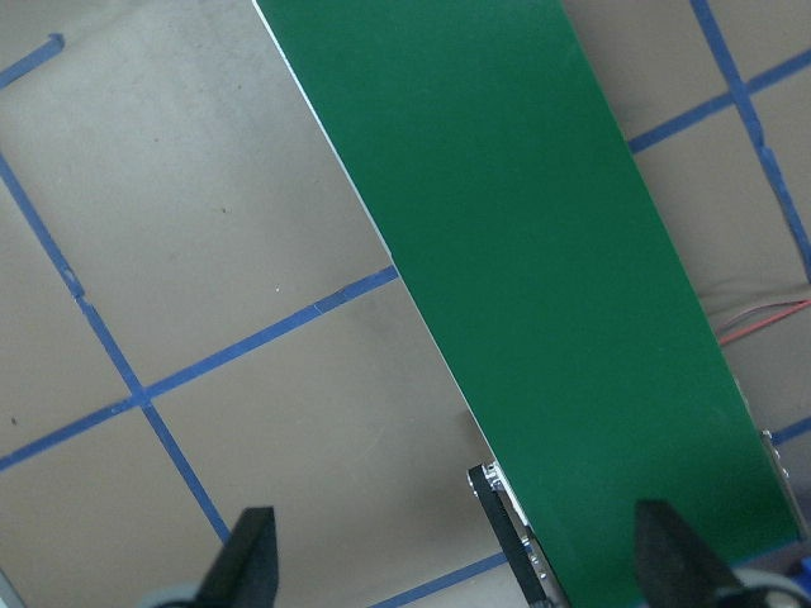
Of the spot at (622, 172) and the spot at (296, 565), the spot at (622, 172) is higher.
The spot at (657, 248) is 7.1 centimetres above the table.
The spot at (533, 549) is 6.7 centimetres above the table.
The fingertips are 27.0 centimetres off the table.
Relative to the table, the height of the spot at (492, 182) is 6.9 centimetres.
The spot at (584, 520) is 7.0 centimetres above the table.
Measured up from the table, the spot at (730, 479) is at 6.9 centimetres.
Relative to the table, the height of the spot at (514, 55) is 6.8 centimetres.
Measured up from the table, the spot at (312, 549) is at 0.0 centimetres.
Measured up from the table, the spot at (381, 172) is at 7.0 centimetres.
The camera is 41.7 centimetres above the table.
